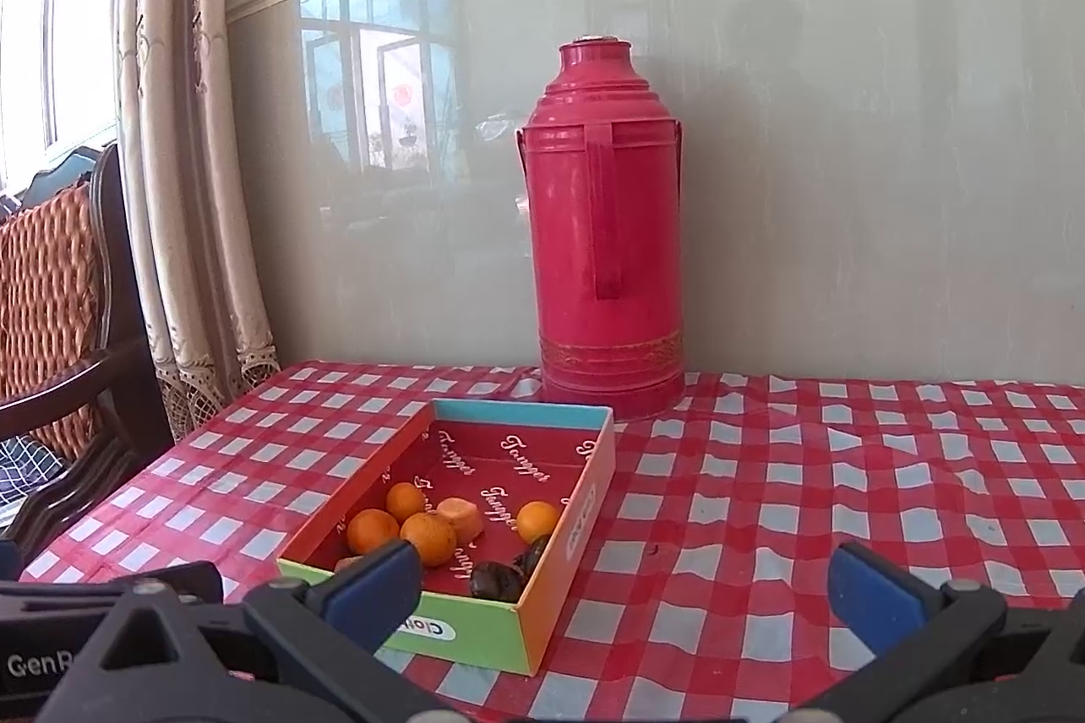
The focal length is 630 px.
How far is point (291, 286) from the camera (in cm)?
81.1
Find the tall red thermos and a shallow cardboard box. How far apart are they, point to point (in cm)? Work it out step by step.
Tall red thermos: pixel (609, 231), depth ≈ 52.3 cm
Shallow cardboard box: pixel (577, 527), depth ≈ 40.8 cm
Gap across the image ≈ 22.7 cm
Depth gap = 52.3 - 40.8 = 11.5 cm
Distance = √(gap across the image² + depth gap²) = √(22.7² + 11.5²) = 25.4 cm
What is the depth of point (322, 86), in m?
0.685
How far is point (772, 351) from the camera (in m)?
0.706
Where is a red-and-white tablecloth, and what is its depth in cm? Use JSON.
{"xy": [939, 485], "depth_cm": 45.7}
